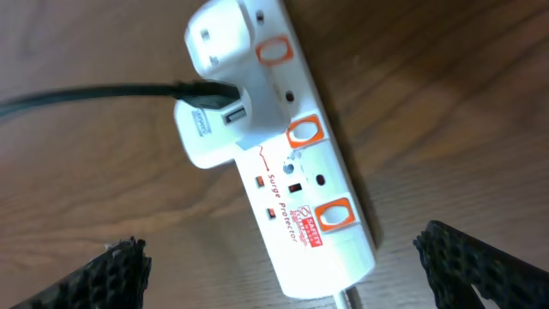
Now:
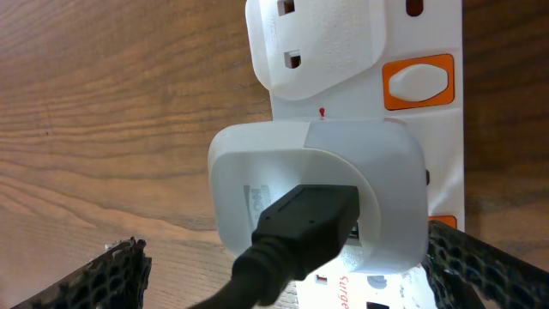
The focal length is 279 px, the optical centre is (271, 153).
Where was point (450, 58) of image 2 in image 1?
[283, 38]
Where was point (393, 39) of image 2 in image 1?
[254, 36]
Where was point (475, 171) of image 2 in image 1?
[327, 95]
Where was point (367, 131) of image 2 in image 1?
[241, 69]
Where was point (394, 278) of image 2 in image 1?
[296, 161]
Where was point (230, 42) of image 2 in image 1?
[185, 71]
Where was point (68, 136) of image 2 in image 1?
[83, 174]
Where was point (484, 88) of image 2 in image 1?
[314, 52]
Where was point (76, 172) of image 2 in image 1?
[91, 202]
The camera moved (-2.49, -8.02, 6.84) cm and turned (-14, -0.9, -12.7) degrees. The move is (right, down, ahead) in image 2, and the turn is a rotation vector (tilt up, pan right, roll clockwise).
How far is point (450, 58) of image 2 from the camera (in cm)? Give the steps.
In image 1: (283, 38)
Lens distortion: small
Corrected for the turn = (283, 38) rotated by (14, 0.9, 12.7) degrees = (326, -45)
Parallax in x = 326 - 450 = -124 px
Pixels from centre = 326 - 271 = 55 px
Depth = (focal length * move right - pixels from centre * move ahead) / parallax = (279 * (-2.49) - 55 * 6.84) / (-124) = (-694.71 - 376.2) / (-124) = -1070.91 / (-124) = 8.6 cm
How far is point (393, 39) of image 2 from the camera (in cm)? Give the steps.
In image 1: (254, 36)
Lens distortion: small
Corrected for the turn = (254, 36) rotated by (14, 0.9, 12.7) degrees = (295, -55)
Parallax in x = 295 - 393 = -98 px
Pixels from centre = 295 - 271 = 24 px
Depth = (focal length * move right - pixels from centre * move ahead) / parallax = (279 * (-2.49) - 24 * 6.84) / (-98) = (-694.71 - 164.16) / (-98) = -858.87 / (-98) = 8.8 cm
